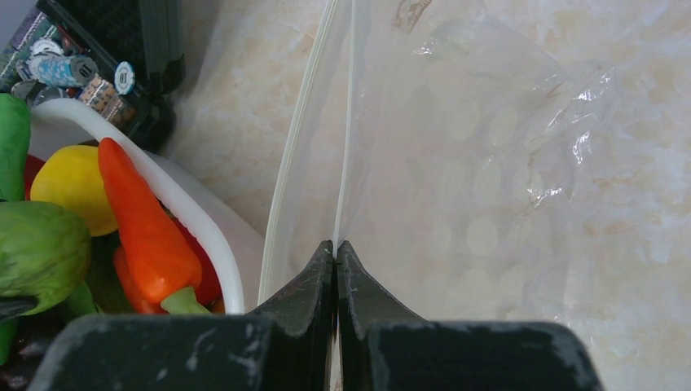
Q1. Compute the depth of the point at [248, 296] in camera coordinates.
A1. 0.237 m.

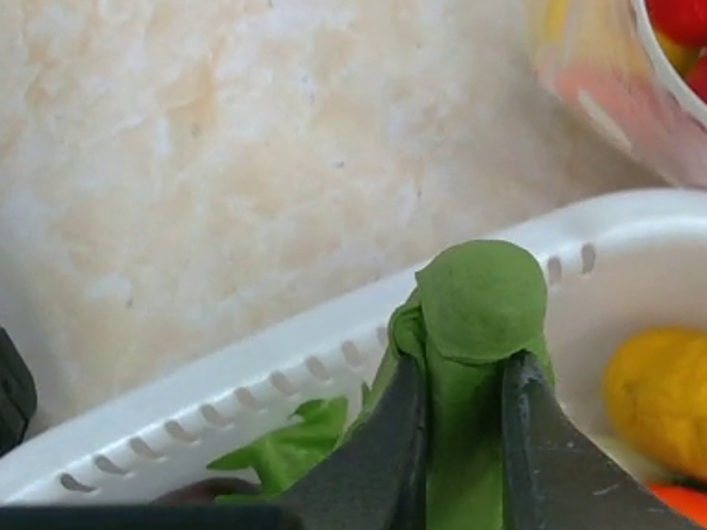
Q2. Compute the depth of the point at [155, 170] in camera coordinates.
A2. 0.454 m.

